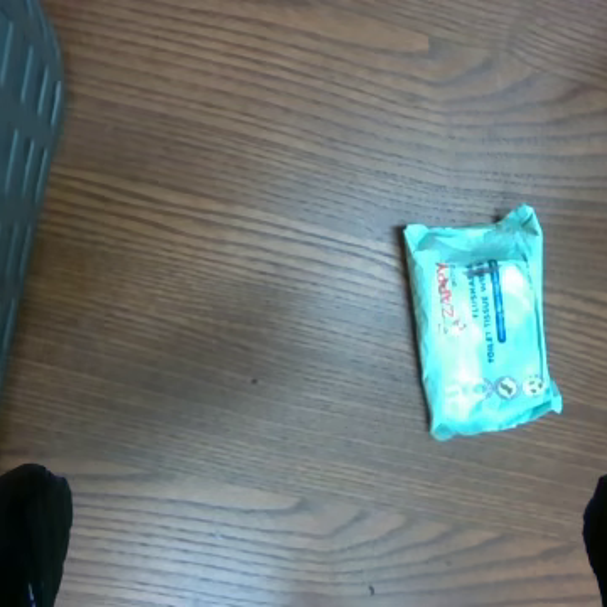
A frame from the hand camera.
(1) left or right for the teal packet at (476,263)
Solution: Right.
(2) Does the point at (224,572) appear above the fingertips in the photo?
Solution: No.
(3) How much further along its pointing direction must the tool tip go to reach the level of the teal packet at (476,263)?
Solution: 8.6 inches or so.
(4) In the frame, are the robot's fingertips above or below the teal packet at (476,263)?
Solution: In the frame, the robot's fingertips are below the teal packet at (476,263).
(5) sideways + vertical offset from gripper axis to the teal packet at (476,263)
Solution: Move 3.4 inches to the right and 1.7 inches down.
